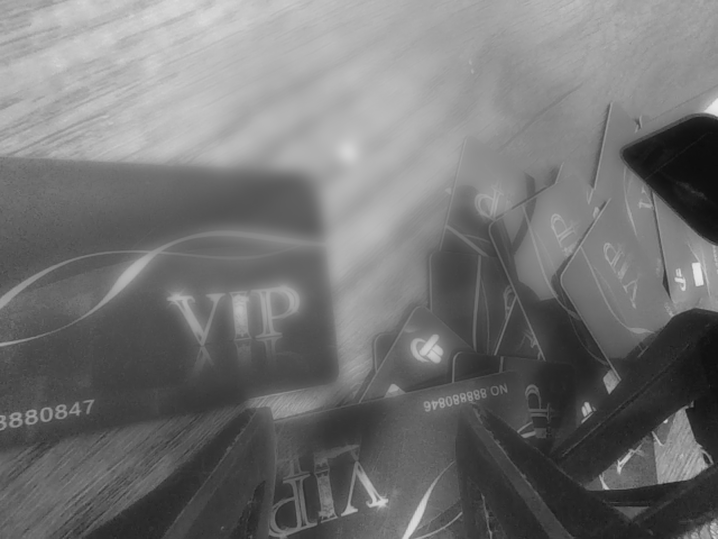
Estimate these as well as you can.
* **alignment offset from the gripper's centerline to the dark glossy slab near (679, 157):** 8 centimetres right / 5 centimetres up
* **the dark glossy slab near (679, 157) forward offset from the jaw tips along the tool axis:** 4 centimetres
